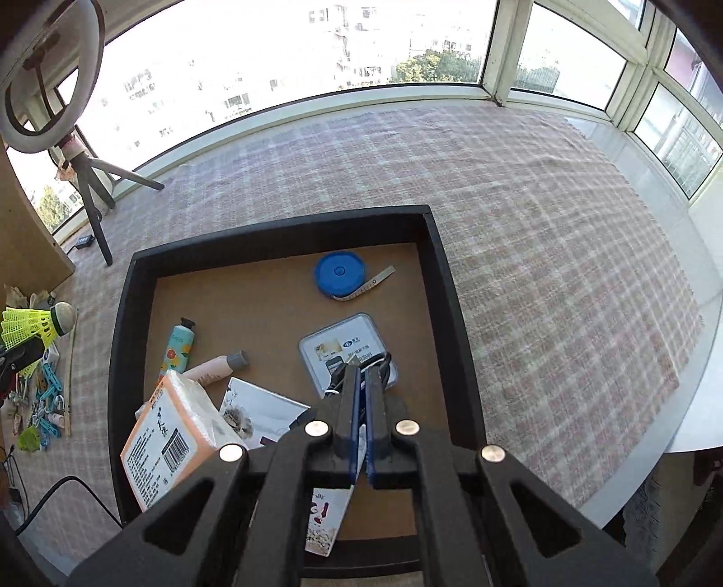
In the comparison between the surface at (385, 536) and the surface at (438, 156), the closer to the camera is the surface at (385, 536).
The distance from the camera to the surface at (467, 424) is 0.188 m.
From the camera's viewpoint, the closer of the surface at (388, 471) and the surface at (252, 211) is the surface at (388, 471).
